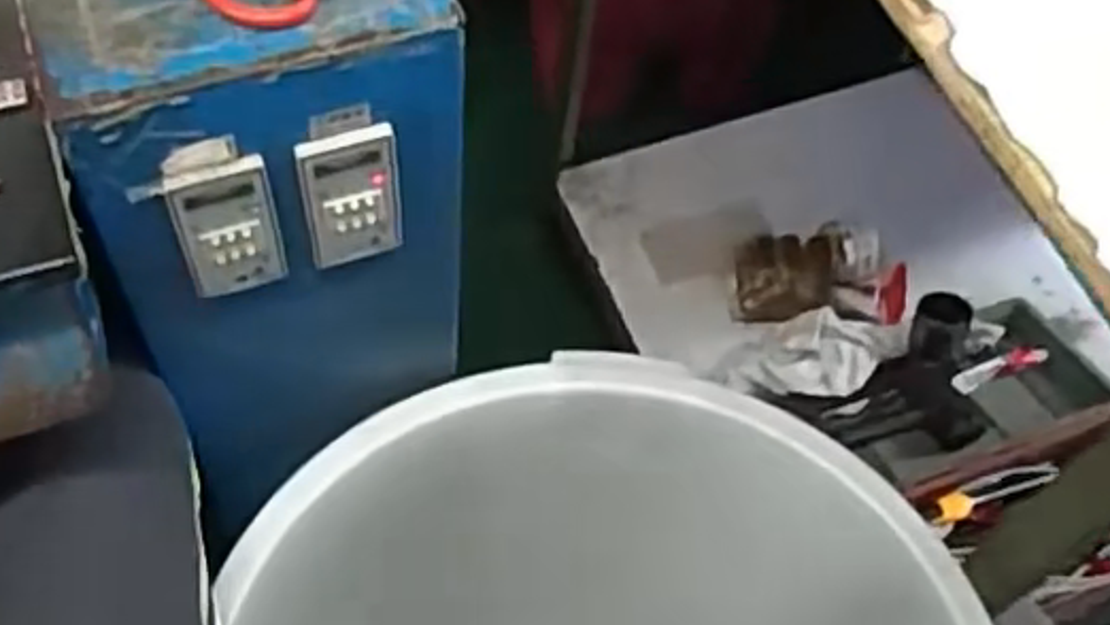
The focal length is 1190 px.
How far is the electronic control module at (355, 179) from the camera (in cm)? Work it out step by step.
Edge pixels: (338, 113), (366, 261)
Real size: about 7.8 cm
Size in the image = sqrt((366 - 338)^2 + (261 - 113)^2) = 151 px
Distance from the camera = focal length * real size / size in the image = 1190 * 7.8 / 151 = 61.5 cm
